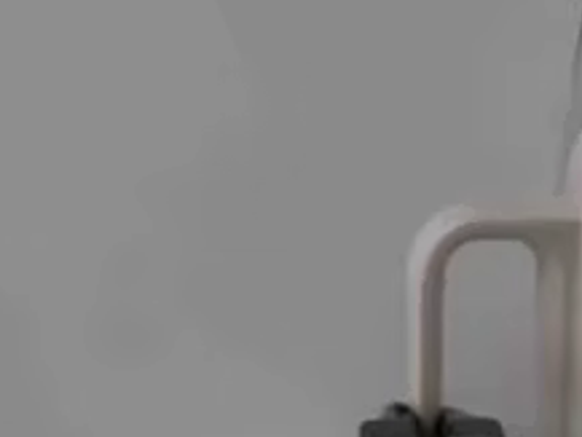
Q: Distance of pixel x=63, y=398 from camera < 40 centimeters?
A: nope
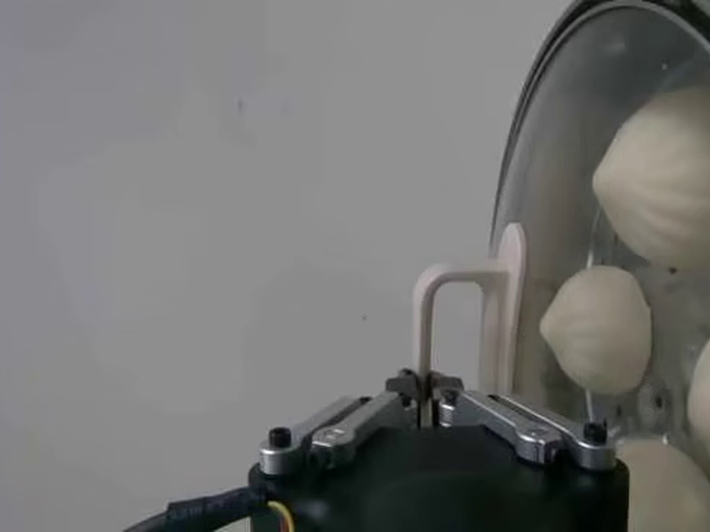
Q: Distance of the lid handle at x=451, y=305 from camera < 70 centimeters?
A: yep
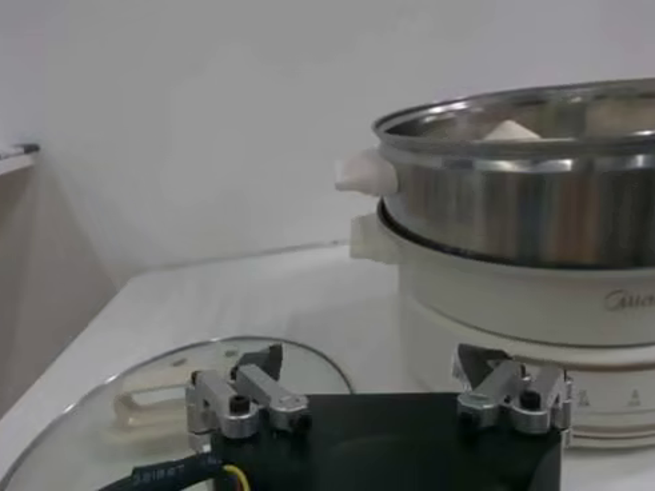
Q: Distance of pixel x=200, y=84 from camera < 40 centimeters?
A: nope
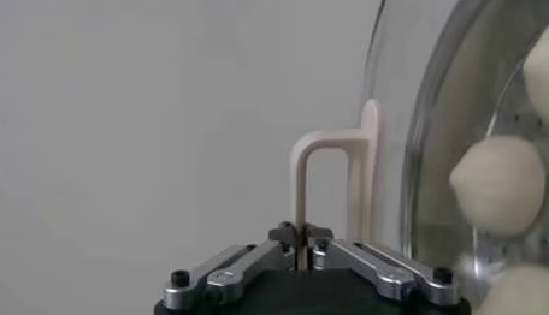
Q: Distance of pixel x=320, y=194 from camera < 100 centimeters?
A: yep
